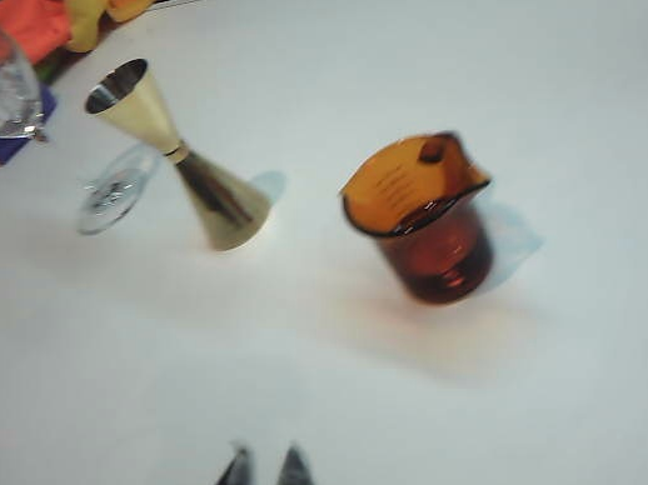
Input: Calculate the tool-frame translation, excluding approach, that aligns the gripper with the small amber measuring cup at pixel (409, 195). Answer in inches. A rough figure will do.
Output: 2 to the right, 2 down
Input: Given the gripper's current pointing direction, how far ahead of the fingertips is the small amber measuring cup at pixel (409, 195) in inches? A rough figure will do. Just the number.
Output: 8
